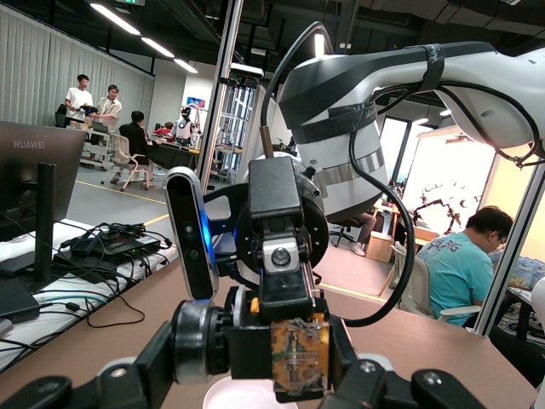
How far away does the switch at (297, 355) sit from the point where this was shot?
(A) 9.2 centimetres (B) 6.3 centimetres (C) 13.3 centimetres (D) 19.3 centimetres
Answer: (C)
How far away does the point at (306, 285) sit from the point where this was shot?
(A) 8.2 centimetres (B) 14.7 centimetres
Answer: (B)
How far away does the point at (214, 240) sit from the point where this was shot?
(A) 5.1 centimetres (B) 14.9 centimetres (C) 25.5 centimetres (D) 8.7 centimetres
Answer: (C)
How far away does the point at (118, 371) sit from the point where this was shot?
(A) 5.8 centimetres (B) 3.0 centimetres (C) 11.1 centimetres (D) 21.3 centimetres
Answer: (C)
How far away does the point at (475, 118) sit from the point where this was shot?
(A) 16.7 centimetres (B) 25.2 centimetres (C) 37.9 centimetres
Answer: (C)
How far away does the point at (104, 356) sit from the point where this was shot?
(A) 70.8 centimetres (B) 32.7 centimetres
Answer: (A)
